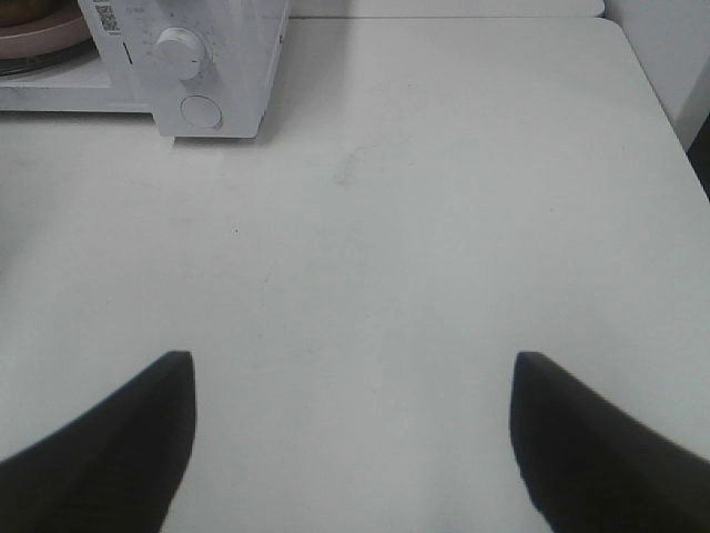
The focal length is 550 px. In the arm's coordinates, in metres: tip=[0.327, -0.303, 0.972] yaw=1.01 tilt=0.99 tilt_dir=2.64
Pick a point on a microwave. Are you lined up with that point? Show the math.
Microwave: at (193, 63)
Going straight down, the gripper lands: below the picture
Offset right in the picture ≈ -0.136 m
Offset up in the picture ≈ 0.331 m
Picture right, in the arm's axes = (cos(yaw), sin(yaw)) = (cos(1.01), sin(1.01)) = (0.532, 0.847)
Picture up, in the arm's axes = (-sin(yaw), cos(yaw)) = (-0.847, 0.532)
Move = offset right × picture right + offset up × picture up = -0.136 × (0.532, 0.847) + 0.331 × (-0.847, 0.532) = (-0.353, 0.061) m
Target = tip + move = (0.327, -0.303) + (-0.353, 0.061) = (-0.026, -0.242) m
Length of the move = √((-0.353)² + 0.061²) = 0.358 m
Lined up (within 0.02 m)? 0.358 ≥ 0.02, so no
